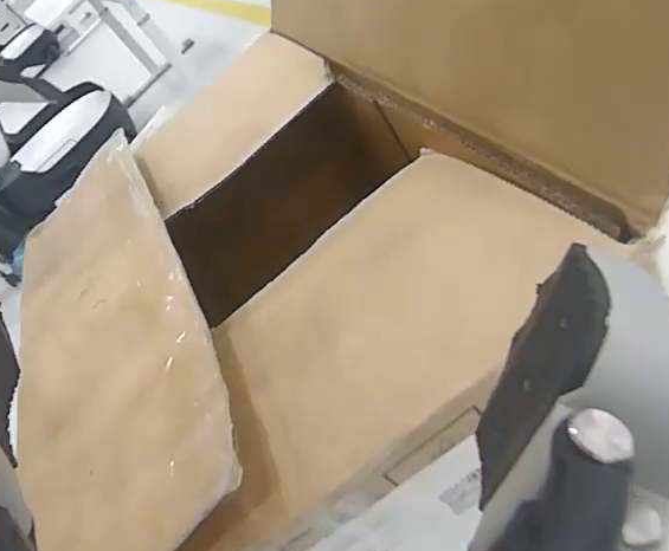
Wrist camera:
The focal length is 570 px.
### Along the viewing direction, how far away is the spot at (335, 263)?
22.5 centimetres

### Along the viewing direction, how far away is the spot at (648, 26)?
14.1 centimetres

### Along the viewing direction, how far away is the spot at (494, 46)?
19.2 centimetres

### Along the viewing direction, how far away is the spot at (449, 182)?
22.0 centimetres

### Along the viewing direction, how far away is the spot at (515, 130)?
19.2 centimetres

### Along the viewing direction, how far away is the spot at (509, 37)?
18.4 centimetres

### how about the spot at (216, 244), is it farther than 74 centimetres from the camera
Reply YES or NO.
NO

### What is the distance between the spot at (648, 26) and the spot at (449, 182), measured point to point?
8.9 centimetres

